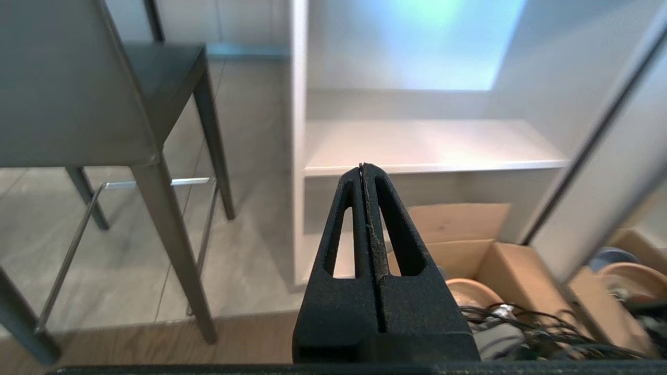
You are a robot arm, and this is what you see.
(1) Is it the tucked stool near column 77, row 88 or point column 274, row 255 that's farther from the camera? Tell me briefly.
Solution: Looks like point column 274, row 255.
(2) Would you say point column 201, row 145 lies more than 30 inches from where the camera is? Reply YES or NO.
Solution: YES
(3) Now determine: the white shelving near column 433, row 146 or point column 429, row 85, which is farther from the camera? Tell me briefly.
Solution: The farther one is point column 429, row 85.
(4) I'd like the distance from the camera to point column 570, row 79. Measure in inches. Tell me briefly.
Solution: I'd estimate 27.8 inches.
